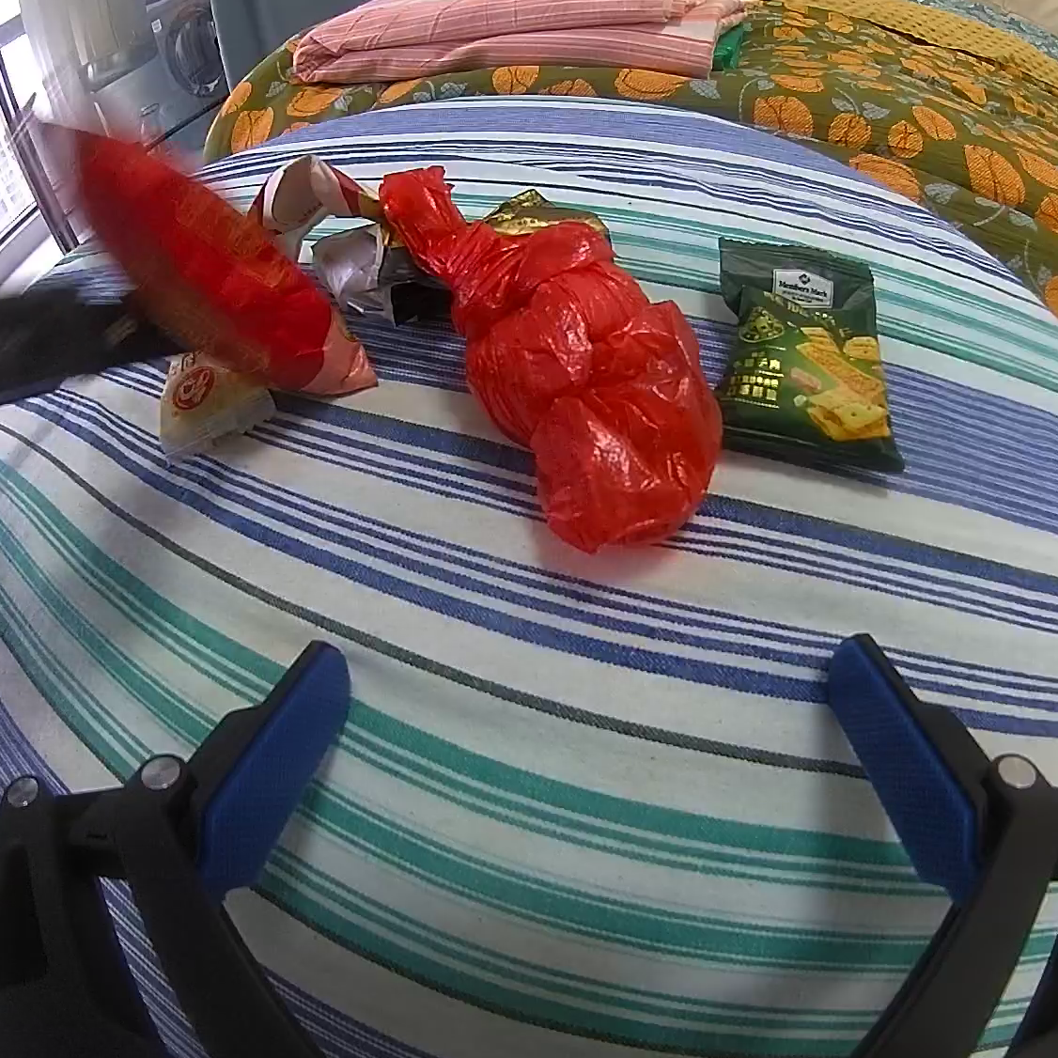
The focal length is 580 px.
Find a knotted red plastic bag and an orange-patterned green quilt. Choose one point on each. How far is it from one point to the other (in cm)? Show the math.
Knotted red plastic bag: at (586, 367), depth ≈ 11.5 cm
Orange-patterned green quilt: at (1009, 152), depth ≈ 27.0 cm
Offset across the image ≈ 36.8 cm
Depth offset = 27.0 - 11.5 = 15.5 cm
Total distance = √(offset across the image² + depth offset²) = √(36.8² + 15.5²) = 39.9 cm
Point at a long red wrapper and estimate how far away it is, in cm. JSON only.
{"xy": [201, 283], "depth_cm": 9.9}
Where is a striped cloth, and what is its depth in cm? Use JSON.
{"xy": [586, 716], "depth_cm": 10.5}
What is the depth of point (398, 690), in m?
0.108
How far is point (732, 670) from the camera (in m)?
0.110
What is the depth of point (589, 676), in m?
0.110
